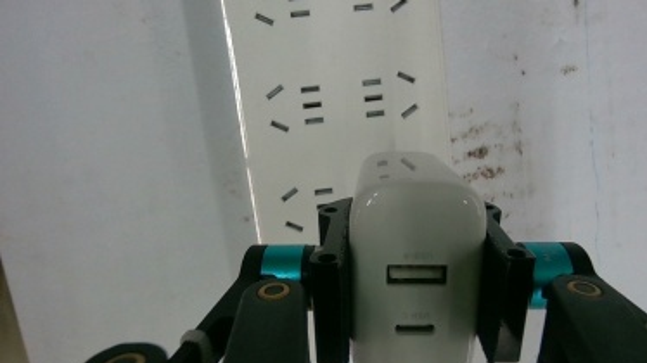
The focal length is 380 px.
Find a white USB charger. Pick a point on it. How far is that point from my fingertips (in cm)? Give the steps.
Where the fingertips would meet: at (395, 228), depth ≈ 11.2 cm
White USB charger: at (417, 286), depth ≈ 8.5 cm
Ahead = object depth − fingertip depth = 8.5 − 11.2 = -2.7 cm
Right of the fingertips ≈ 0.3 cm
Down from the fingertips ≈ 1.1 cm
Total distance = √(ahead² + right² + down²) = √((-2.7)² + 0.3² + 1.1²) = 2.9 cm
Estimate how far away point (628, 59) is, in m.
0.187
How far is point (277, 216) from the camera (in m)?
0.158
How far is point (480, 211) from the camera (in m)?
0.083
